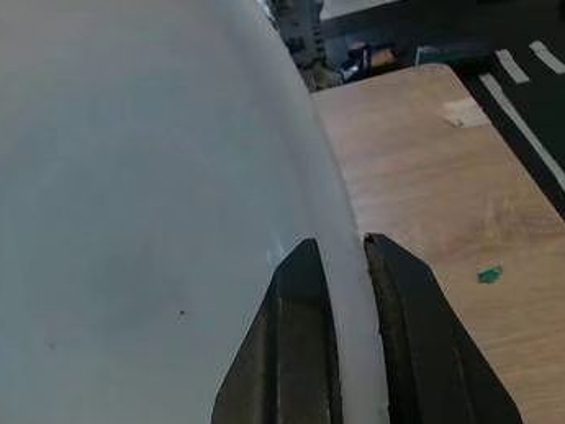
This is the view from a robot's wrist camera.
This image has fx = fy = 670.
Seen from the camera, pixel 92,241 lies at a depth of 13 centimetres.
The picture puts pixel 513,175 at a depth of 41 centimetres.
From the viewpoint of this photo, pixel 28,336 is 15 centimetres away.
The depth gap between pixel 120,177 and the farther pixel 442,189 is 30 centimetres.
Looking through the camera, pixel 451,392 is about 7 centimetres away.
